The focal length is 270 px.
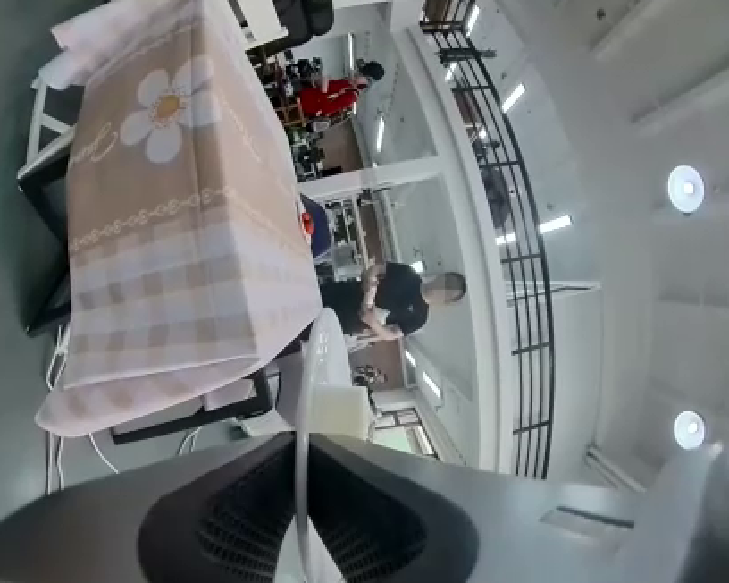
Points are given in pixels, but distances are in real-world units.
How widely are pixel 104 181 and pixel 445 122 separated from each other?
388.3 centimetres

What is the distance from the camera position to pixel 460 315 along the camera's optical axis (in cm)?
371.1

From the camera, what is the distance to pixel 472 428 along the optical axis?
12.183 feet

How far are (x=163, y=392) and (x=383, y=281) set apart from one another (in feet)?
5.281

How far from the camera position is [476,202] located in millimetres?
3260

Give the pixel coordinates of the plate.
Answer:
(302,426)

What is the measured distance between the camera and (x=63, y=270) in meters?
0.509

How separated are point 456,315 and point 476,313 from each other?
0.462 m

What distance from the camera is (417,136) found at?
3777 mm

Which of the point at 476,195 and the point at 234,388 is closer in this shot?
the point at 234,388

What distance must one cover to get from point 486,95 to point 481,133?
633 millimetres

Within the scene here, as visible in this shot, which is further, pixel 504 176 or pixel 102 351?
pixel 504 176

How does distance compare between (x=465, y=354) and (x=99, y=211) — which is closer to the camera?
(x=99, y=211)

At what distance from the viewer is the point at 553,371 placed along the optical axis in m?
3.554

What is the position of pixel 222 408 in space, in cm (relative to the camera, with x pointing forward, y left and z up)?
(59.3, 35.5, -30.5)

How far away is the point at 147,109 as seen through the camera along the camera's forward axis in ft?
0.857

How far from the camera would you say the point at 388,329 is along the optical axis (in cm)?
183.4

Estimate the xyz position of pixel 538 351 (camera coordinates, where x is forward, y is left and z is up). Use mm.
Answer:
(3625, -2497, -813)
